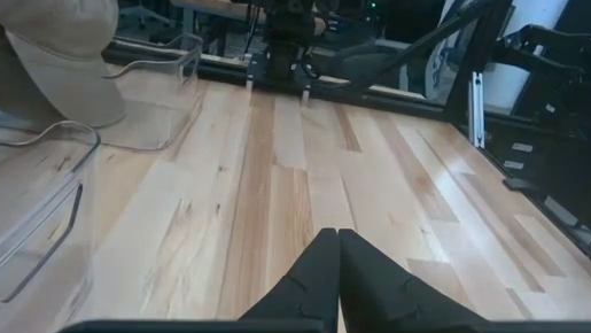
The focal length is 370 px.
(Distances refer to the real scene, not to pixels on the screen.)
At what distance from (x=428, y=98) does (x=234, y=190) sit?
594 millimetres

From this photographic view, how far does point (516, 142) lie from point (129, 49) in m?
0.810

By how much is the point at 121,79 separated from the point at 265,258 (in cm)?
46.1

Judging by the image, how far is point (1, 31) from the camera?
0.359 meters

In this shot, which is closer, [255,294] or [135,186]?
[255,294]

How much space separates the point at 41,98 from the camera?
404 mm

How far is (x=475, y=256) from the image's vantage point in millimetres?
369

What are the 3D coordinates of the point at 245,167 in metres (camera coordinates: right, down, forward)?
(-0.060, 0.001, 0.444)

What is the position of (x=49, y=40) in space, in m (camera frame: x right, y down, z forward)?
(-0.249, -0.127, 0.385)

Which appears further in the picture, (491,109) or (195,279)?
(491,109)

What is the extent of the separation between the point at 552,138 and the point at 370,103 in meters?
0.402

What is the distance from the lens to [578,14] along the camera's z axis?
238.1 cm

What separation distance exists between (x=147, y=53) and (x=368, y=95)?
441 mm

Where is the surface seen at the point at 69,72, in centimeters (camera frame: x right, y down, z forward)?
(-24.7, -10.2, 41.4)

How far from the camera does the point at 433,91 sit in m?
0.805

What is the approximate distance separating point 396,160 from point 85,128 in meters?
0.410

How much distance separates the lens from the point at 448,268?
0.344 m

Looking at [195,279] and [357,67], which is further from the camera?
[357,67]

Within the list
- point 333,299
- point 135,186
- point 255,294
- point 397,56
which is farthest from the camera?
point 397,56

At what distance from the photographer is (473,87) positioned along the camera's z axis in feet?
2.314

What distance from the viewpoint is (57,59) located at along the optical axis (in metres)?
0.401

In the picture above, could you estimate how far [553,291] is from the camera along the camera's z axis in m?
0.342

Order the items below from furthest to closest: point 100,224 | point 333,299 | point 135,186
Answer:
point 135,186 > point 100,224 > point 333,299
